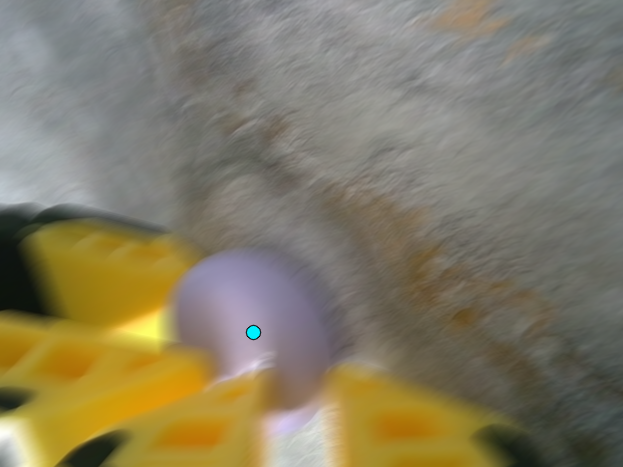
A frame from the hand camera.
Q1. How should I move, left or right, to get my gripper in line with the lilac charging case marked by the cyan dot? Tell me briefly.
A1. I'd say left.

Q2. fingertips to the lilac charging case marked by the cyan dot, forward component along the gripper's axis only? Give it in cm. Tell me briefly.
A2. 0.5 centimetres in the pointing direction.

